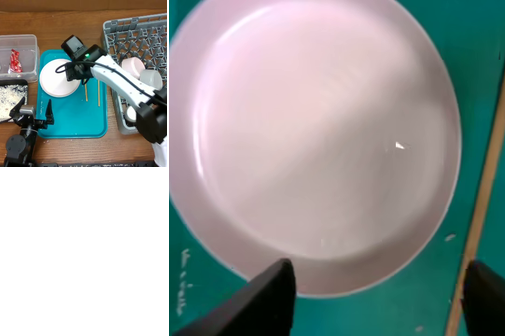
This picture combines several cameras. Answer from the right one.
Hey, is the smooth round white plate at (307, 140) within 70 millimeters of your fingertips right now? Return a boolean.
False

